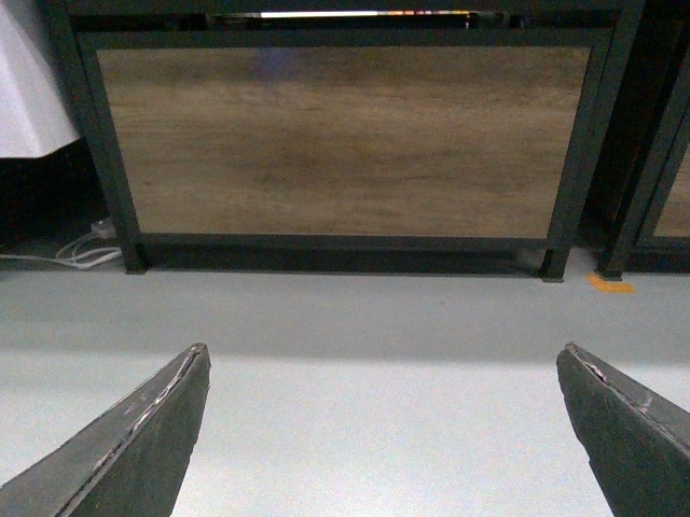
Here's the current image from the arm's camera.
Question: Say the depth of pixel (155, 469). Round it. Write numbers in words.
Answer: Eight centimetres.

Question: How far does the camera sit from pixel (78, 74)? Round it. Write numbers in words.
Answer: Eighty-five centimetres.

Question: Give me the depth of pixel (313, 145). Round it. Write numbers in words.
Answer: Ninety centimetres.

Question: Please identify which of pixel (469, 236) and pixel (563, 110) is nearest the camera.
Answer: Pixel (563, 110).

